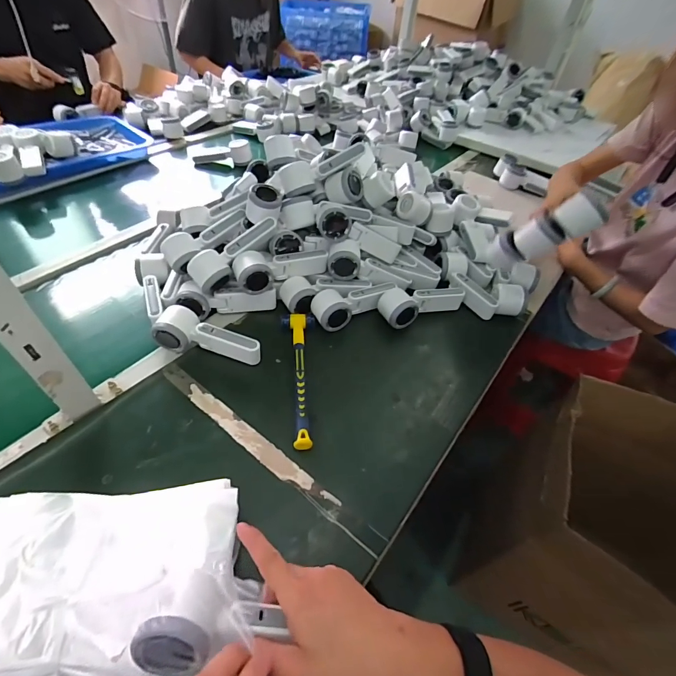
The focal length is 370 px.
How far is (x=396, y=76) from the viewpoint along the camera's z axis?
144.7 centimetres

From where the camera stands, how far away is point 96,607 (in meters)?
0.32

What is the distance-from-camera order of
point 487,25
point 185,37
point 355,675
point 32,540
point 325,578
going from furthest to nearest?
point 487,25, point 185,37, point 32,540, point 325,578, point 355,675

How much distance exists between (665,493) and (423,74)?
1507 mm

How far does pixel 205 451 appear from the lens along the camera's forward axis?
1.609 ft

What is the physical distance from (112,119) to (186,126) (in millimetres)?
219

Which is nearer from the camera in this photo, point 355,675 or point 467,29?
point 355,675

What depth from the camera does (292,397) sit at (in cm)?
54.2

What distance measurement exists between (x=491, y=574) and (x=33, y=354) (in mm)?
1138

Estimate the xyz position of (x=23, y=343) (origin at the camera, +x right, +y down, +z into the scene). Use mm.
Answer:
(-333, 6, 396)

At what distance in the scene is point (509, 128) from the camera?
1.31 metres

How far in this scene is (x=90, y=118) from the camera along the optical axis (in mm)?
1171

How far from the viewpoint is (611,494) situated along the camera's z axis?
3.593 ft

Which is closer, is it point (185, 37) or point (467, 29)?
point (185, 37)

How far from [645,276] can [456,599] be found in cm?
91.6

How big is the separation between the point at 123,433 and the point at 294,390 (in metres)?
0.23

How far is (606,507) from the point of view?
3.743 ft

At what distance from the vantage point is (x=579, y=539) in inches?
23.23

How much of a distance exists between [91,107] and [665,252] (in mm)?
1585

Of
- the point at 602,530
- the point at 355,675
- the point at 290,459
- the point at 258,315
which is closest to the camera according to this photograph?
the point at 355,675

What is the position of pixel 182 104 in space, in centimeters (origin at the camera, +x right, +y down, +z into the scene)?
(-50.5, -76.0, 121.8)

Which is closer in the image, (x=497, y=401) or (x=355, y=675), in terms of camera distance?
(x=355, y=675)

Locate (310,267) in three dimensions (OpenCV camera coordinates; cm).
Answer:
(-4.9, -12.6, 66.9)
